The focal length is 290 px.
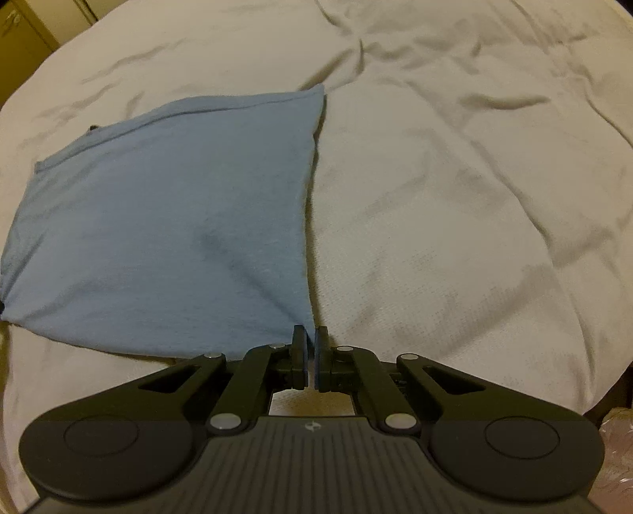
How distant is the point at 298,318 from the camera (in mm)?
159

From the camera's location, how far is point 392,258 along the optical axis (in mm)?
176

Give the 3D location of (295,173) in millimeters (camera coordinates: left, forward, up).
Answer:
(13, 209, 69)

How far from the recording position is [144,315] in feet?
0.601

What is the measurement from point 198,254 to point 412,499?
0.195 metres

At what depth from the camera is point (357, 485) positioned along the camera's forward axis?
0.038 m

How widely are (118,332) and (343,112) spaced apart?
0.254 meters

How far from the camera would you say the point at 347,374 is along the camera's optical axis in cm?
9.2

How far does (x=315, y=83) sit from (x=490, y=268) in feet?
0.766

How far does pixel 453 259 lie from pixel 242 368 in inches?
5.71

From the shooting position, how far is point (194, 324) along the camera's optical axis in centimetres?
17.3

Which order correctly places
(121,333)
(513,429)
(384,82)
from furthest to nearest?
(384,82), (121,333), (513,429)

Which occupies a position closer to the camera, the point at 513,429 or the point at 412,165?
the point at 513,429

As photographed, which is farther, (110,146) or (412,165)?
(110,146)

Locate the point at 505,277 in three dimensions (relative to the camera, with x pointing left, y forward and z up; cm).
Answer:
(-12.6, 16.2, -0.7)

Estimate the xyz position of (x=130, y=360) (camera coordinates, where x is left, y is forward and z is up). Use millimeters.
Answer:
(136, 178, -70)

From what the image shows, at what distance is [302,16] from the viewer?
279 millimetres

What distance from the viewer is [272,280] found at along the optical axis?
167 millimetres

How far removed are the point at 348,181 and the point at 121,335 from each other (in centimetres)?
20.3

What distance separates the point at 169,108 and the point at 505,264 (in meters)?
0.363

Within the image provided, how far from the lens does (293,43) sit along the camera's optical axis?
0.266m

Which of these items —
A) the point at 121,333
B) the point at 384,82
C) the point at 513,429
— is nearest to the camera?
the point at 513,429

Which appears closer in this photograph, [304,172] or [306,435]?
[306,435]
